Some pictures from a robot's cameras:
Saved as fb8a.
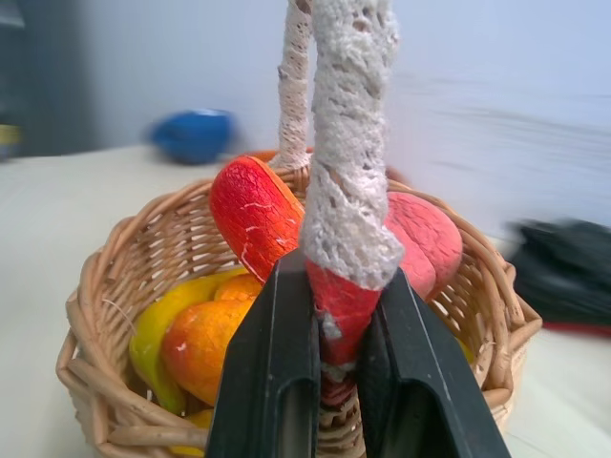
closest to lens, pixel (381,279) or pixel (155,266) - pixel (381,279)
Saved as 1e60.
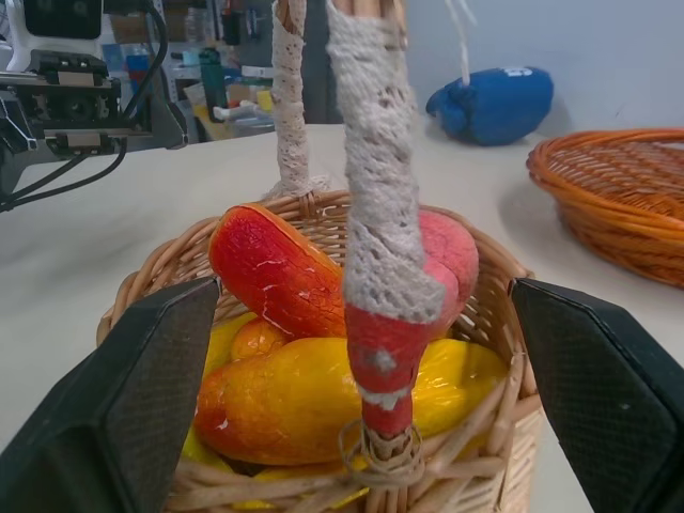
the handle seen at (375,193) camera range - 7.3 centimetres
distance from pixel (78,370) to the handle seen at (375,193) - 5.4 centimetres
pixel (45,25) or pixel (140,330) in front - pixel (140,330)
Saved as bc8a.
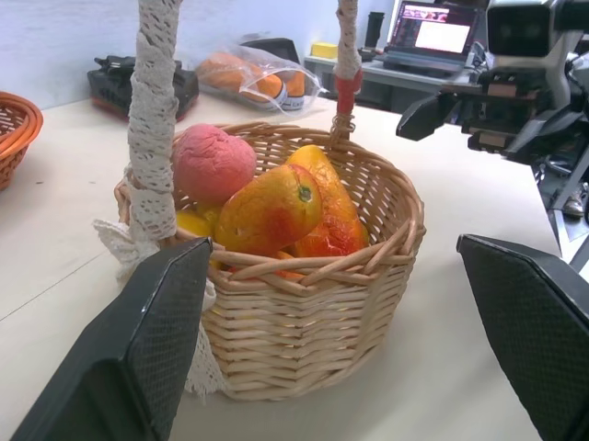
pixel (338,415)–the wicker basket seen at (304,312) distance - 8.2 centimetres
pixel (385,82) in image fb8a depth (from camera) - 6.2 centimetres
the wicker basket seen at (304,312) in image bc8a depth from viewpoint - 16.9 centimetres
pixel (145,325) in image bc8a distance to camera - 6.2 centimetres
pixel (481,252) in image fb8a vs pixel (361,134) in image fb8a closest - pixel (361,134) in image fb8a
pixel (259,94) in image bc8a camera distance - 62.8 centimetres
